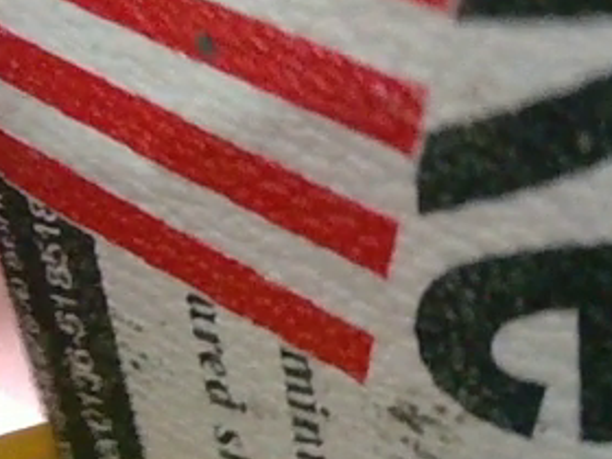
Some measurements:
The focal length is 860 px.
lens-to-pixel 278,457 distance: 72mm
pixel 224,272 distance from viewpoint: 65mm
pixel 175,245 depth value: 66mm
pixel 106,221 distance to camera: 67mm
